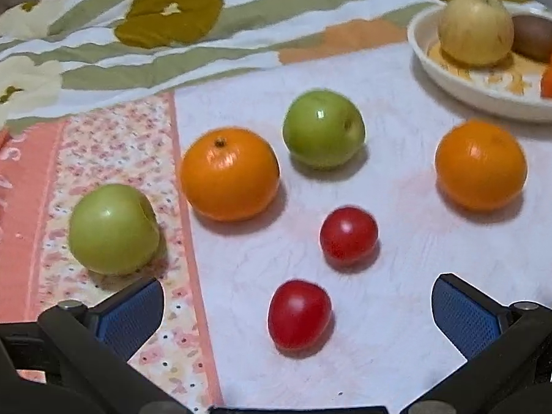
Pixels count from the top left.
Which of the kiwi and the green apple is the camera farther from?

That's the kiwi.

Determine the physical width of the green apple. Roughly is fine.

Around 0.05 m across.

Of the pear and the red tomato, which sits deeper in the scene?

My answer is the pear.

